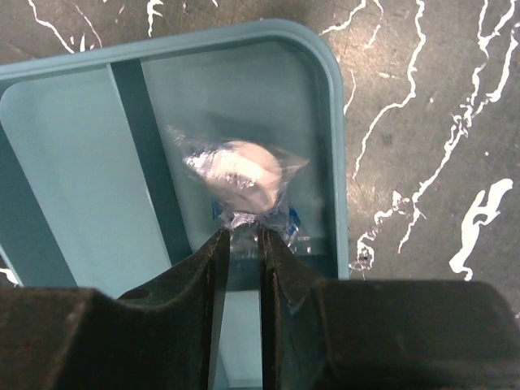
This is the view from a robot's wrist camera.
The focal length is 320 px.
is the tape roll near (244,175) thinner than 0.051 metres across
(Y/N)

Y

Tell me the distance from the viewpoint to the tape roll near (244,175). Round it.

13 centimetres

